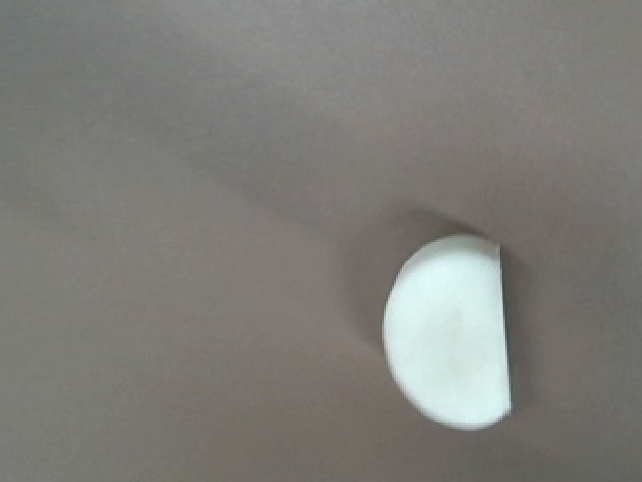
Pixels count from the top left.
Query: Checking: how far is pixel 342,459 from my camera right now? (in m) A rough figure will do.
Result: 0.30 meters
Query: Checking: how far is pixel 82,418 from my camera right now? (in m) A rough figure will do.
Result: 0.32 meters
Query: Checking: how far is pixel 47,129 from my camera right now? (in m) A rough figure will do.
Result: 0.29 meters
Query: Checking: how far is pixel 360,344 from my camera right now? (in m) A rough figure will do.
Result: 0.29 meters
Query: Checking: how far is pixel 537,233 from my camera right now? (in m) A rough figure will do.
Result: 0.27 meters
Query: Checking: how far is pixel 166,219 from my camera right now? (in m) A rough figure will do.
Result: 0.29 meters
